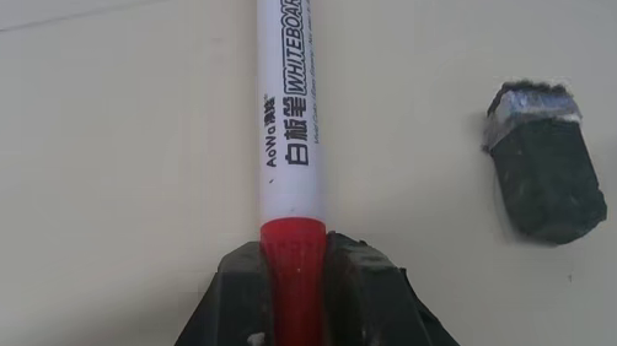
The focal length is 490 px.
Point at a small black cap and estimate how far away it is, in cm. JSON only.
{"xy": [546, 162], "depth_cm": 10.6}
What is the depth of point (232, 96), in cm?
12.4
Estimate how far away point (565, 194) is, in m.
0.102
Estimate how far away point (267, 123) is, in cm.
10.7
